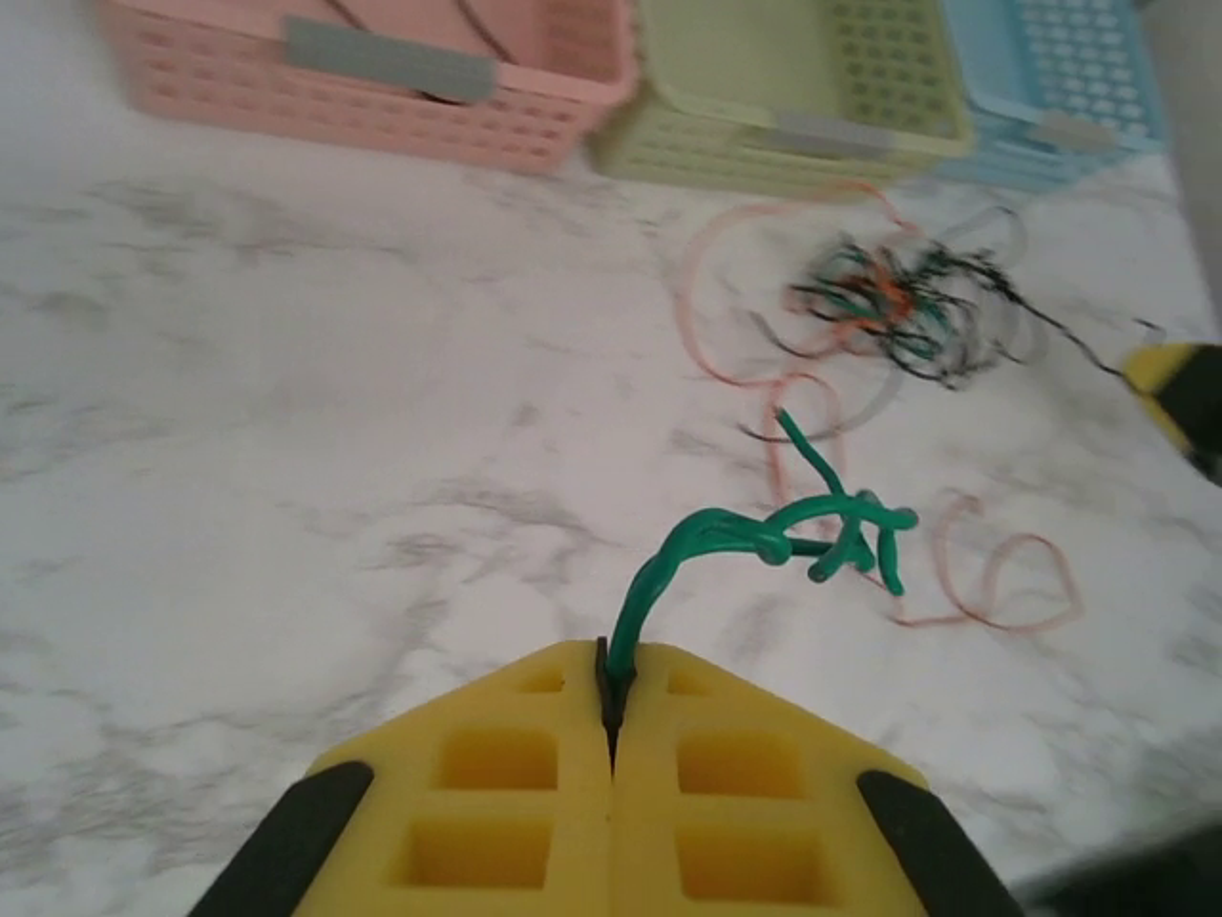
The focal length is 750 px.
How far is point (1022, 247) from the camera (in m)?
0.555
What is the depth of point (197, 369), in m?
0.305
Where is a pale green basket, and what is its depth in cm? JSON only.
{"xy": [774, 90], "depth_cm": 47.5}
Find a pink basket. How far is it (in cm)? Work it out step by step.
Pixel: (205, 62)
Opposite edges: (130, 85), (634, 85)
Size in the image = 634 - 130 = 504 px
Real size: about 20.6 cm
Depth = focal length * real size / size in the image = 750 * 20.6 / 504 = 30.7 cm
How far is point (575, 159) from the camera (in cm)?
40.5
